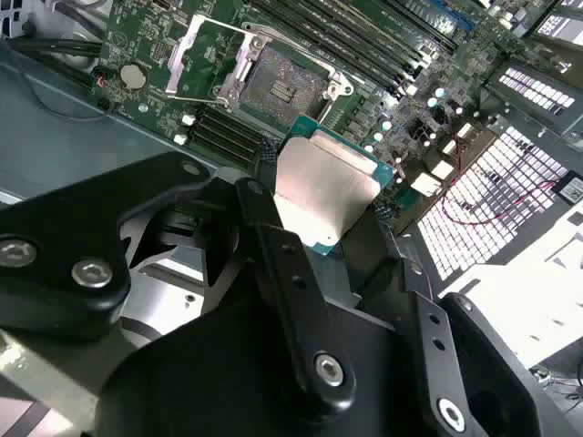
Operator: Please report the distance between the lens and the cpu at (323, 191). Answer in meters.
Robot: The camera is 0.147 m from the cpu at (323, 191).
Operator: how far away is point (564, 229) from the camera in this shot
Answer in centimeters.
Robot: Approximately 20.2 cm.
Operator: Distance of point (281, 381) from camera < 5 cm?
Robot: No.
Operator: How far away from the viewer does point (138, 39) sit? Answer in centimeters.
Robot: Maybe 28.4 cm.
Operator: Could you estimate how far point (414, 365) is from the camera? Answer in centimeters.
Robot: Close to 7.7 cm.
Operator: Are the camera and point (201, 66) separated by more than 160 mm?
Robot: Yes.
